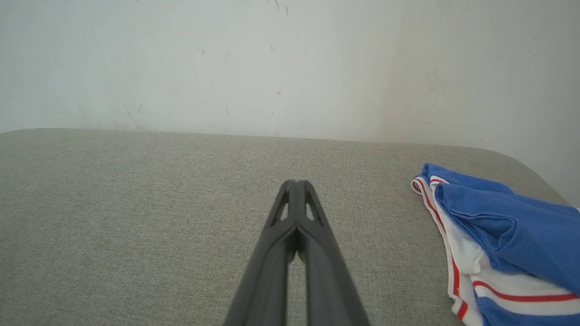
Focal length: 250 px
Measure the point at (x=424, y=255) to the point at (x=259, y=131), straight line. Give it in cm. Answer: Approx. 44.9 centimetres
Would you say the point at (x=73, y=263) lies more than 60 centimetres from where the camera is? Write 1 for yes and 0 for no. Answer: 0
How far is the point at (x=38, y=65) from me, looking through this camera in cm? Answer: Approx. 61.2 centimetres
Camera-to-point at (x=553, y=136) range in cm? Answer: Approx. 47.9 centimetres
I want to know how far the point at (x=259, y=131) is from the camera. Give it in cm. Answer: Approx. 60.2 centimetres
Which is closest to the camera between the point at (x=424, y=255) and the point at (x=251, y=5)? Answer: The point at (x=424, y=255)
